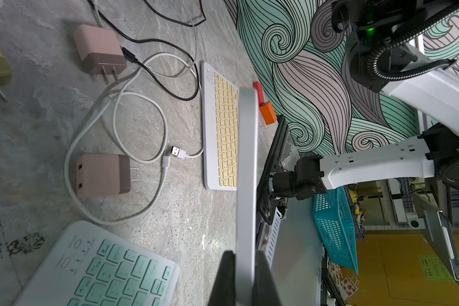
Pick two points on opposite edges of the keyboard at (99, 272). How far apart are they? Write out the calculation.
Physical span ~ 14.9 cm
Edge pixels: (36, 272), (179, 272)
Span in pixels = 179 - 36 = 143 px
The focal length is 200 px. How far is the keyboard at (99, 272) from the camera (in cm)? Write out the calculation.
Depth = focal length * physical span / span in pixels = 200 * 14.9 / 143 = 20.8 cm
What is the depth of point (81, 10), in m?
0.252
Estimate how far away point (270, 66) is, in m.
0.701
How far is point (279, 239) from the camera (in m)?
0.552
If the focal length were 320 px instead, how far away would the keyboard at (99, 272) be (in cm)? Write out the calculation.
Depth = focal length * physical span / span in pixels = 320 * 14.9 / 143 = 33.3 cm
